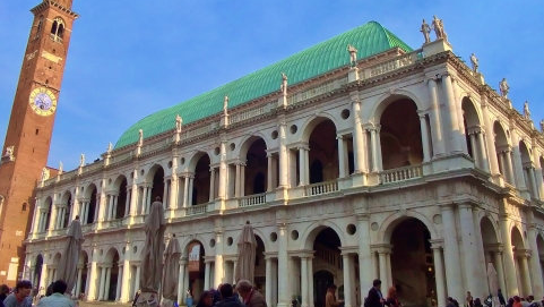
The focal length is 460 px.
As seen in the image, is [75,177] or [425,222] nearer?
[425,222]

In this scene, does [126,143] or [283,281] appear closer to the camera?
[283,281]

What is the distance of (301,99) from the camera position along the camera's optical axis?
27.5 metres

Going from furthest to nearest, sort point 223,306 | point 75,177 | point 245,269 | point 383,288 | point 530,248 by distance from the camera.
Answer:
1. point 75,177
2. point 530,248
3. point 383,288
4. point 245,269
5. point 223,306

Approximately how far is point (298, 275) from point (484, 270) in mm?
9533

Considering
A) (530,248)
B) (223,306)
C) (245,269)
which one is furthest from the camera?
(530,248)

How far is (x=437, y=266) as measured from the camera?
20426 mm

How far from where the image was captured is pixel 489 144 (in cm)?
2446

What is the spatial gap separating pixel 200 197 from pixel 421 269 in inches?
714

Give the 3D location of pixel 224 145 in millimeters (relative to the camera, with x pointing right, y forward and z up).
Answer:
(-3214, 30609, 572)

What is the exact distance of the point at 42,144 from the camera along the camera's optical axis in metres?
49.7

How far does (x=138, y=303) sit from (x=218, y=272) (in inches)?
664

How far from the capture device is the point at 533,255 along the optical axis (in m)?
26.0

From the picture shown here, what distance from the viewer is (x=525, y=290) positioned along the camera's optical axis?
81.2 feet

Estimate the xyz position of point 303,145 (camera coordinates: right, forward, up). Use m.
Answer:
(1.83, 26.63, 0.50)

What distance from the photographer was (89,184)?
41.7 m

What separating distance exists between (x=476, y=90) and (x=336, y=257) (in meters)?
12.3

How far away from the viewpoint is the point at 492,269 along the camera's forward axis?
800 inches

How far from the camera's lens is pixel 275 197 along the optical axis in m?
26.6

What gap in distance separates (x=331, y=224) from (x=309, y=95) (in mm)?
7904

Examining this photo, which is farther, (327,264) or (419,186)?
(327,264)

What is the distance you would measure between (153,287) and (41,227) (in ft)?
132

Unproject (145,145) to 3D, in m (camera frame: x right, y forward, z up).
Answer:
(-10.91, 38.97, 0.73)
